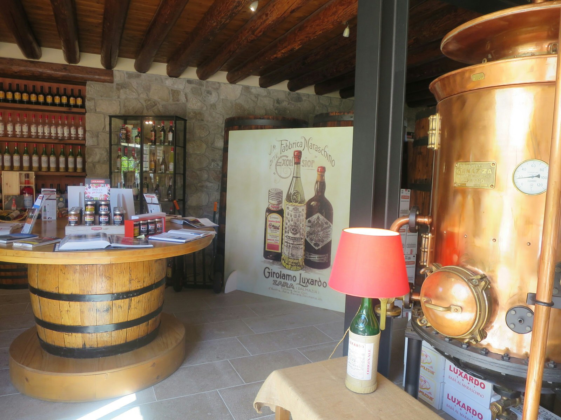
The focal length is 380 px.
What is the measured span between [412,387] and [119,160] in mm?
4325

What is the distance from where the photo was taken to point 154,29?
3.75 meters

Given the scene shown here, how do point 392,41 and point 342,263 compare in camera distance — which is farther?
point 392,41

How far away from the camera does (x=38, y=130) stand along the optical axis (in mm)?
4934

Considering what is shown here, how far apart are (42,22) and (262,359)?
13.2 ft

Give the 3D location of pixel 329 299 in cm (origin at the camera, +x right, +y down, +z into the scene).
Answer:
(50, 92, 393)

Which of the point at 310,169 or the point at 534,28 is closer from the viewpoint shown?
the point at 534,28

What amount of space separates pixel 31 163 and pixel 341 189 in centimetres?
403

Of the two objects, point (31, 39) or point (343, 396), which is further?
point (31, 39)

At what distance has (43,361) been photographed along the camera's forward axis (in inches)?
87.9

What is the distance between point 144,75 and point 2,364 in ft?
12.7

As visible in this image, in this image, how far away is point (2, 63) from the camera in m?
4.62

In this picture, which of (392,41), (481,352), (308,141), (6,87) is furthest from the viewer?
(6,87)

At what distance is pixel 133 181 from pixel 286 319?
8.89 ft

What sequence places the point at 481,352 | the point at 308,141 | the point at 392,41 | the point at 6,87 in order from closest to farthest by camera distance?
the point at 481,352
the point at 392,41
the point at 308,141
the point at 6,87

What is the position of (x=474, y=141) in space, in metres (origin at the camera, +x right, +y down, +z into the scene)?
(0.61, -0.22, 1.21)

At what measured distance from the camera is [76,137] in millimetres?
5125

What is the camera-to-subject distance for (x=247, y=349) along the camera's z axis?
2.94 m

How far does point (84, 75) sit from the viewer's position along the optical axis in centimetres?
493

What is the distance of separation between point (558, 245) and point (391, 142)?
3.36ft

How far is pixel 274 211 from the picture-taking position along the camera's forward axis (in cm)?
420

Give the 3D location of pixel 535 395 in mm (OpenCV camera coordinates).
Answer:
(619, 452, 933)

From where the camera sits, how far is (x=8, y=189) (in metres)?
4.72
